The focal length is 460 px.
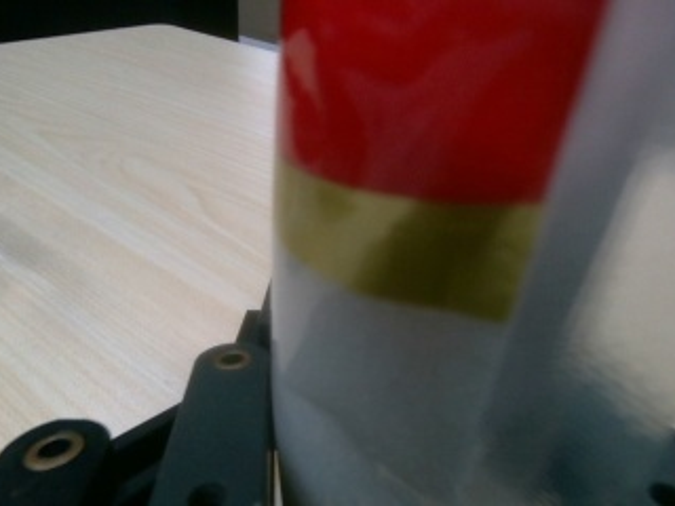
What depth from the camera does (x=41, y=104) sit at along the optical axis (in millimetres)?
405

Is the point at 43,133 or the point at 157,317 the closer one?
the point at 157,317

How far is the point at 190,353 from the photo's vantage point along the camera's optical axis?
0.644ft

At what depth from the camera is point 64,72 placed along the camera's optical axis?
476 mm

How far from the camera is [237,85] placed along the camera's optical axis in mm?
477

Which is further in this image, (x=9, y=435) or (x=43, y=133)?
(x=43, y=133)

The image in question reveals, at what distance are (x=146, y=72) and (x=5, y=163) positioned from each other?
0.219 m

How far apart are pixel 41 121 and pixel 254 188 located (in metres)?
0.212

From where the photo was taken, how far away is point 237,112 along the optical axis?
1.374 ft

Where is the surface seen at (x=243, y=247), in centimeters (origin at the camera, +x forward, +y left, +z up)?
(25.9, 5.3, 0.3)

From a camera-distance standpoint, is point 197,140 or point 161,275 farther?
point 197,140

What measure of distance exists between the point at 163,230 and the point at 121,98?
236 mm

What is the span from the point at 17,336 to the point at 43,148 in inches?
7.89

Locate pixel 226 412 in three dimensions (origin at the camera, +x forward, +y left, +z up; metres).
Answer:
(0.063, 0.015, -0.022)

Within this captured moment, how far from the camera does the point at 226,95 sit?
45.3 cm

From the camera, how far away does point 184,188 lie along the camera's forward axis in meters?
0.307

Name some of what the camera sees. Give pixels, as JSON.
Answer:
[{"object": "bag", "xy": [433, 211]}]

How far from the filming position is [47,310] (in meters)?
0.210
